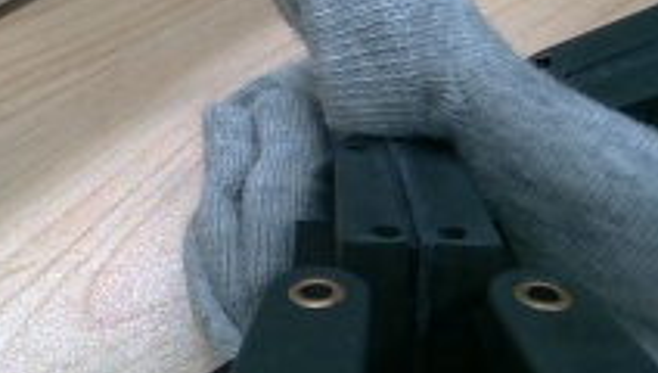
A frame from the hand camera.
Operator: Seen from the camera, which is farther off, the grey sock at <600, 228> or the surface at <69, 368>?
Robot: The surface at <69, 368>
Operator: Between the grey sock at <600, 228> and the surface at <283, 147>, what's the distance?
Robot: About 4.4 centimeters
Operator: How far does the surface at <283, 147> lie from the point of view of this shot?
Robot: About 9.8 centimeters
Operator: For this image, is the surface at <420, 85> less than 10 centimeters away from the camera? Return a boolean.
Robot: True
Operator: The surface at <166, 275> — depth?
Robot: About 11.5 centimeters
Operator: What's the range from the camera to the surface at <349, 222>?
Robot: About 7.4 centimeters
